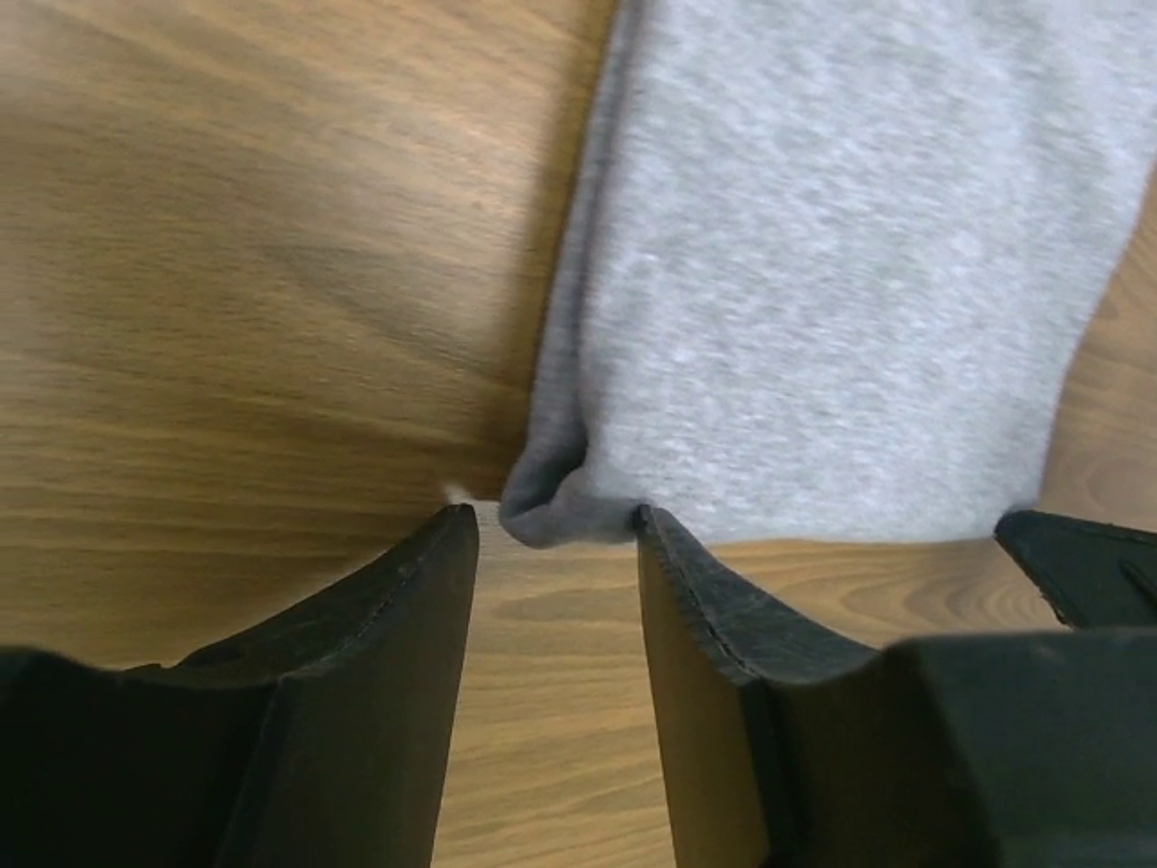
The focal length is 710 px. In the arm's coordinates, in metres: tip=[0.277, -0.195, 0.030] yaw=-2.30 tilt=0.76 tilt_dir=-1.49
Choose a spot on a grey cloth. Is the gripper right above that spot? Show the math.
Grey cloth: pixel (854, 212)
Spot straight below the gripper: (555, 521)
Error right in the image ≈ 0.084 m
Error up in the image ≈ 0.059 m
Image right, in the arm's axes = (cos(yaw), sin(yaw)) = (cos(-2.30), sin(-2.30)) = (-0.666, -0.746)
Image up, in the arm's axes = (-sin(yaw), cos(yaw)) = (0.746, -0.666)
Move = error right * image right + error up * image up = 0.084 * (-0.666, -0.746) + 0.059 * (0.746, -0.666) = (-0.012, -0.102) m
New position = tip + move = (0.277, -0.195) + (-0.012, -0.102) = (0.265, -0.297) m
Distance to move = sqrt((-0.012)^2 + (-0.102)^2) = 0.103 m
Lined up (within 0.02 m)? 0.103 >= 0.02, so no
